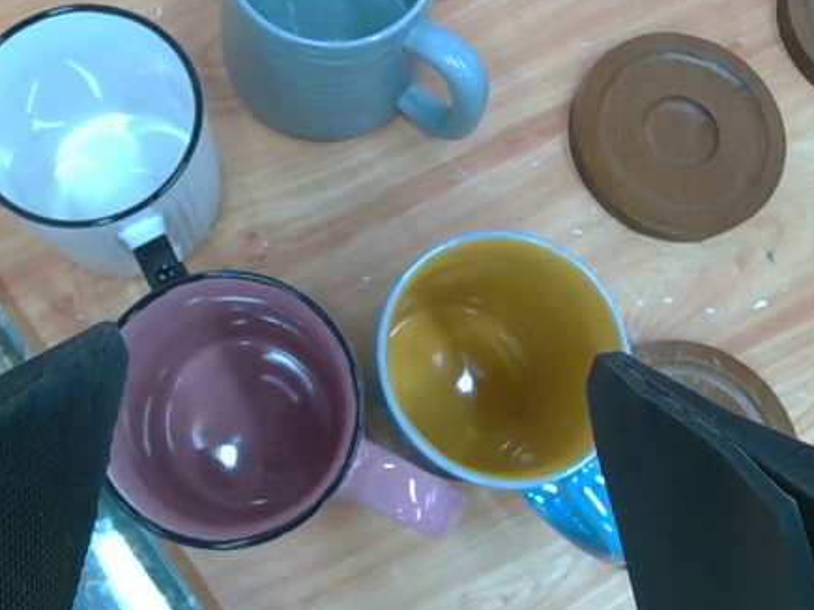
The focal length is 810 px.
Direction check: does moving the brown ringed coaster located at 676,120 to the pink cup mean going left or right in the image? Format: JSON

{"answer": "left"}

With fingers that open to 40 millimeters, is the brown ringed coaster located at 676,120 narrow enough for the gripper to close around it? Format: JSON

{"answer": false}

With respect to the brown ringed coaster located at 676,120, does the pink cup appear down or up in the frame? Format: JSON

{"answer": "down"}

